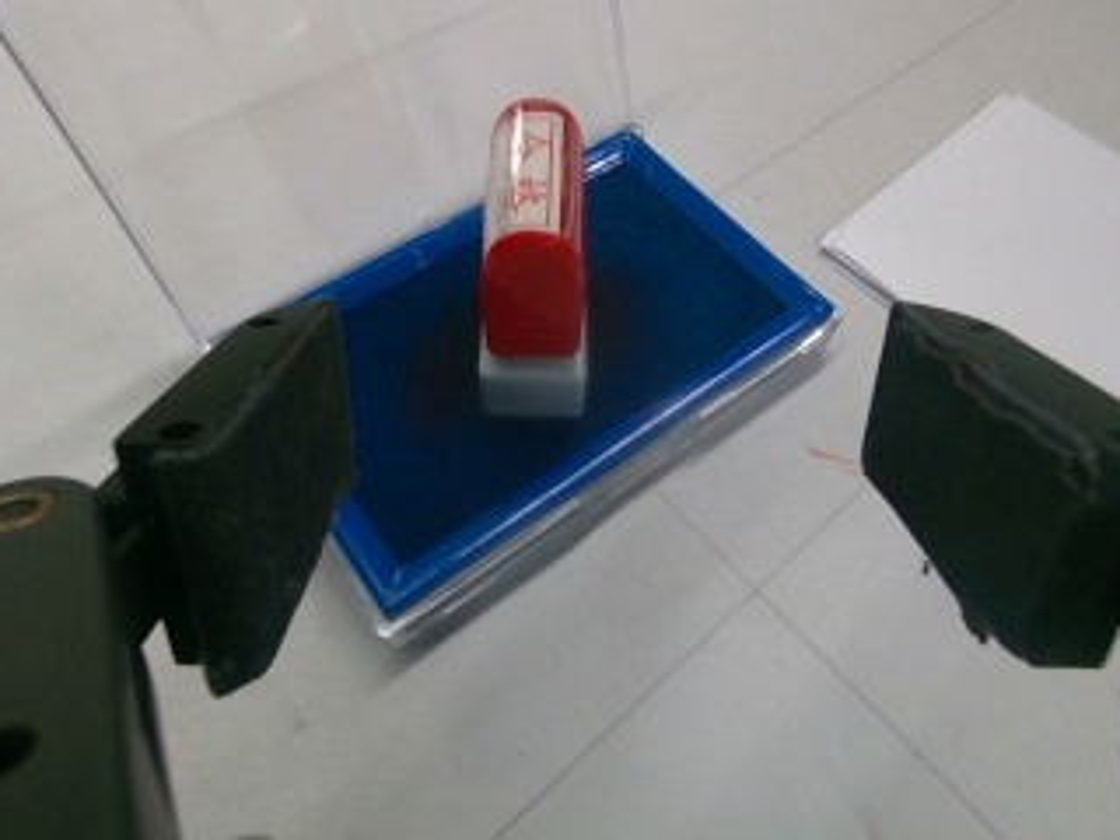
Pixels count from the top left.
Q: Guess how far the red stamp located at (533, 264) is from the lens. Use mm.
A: Close to 140 millimeters.
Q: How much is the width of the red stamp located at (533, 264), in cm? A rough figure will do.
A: About 2 centimeters across.
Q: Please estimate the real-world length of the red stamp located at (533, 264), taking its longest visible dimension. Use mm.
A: close to 67 millimeters
